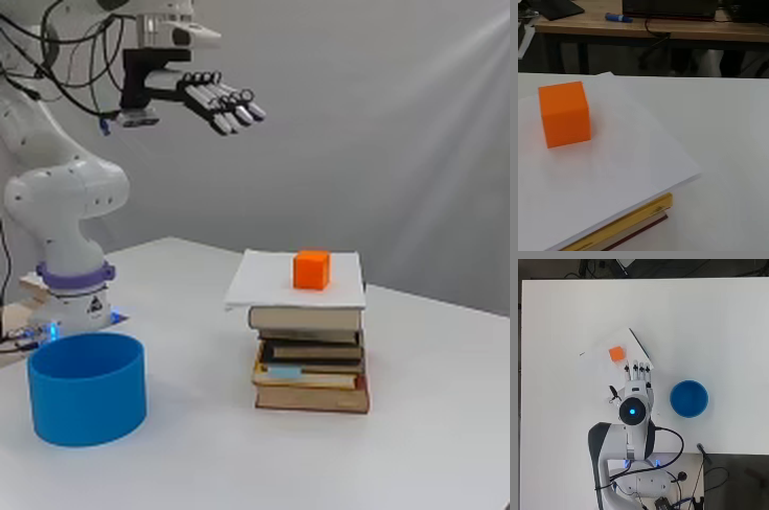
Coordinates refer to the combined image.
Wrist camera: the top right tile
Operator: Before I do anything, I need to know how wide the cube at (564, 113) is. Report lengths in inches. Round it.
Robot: approximately 2 inches
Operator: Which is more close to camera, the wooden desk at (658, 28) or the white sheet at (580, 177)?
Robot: the white sheet
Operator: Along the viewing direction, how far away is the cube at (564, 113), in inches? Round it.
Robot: approximately 13 inches
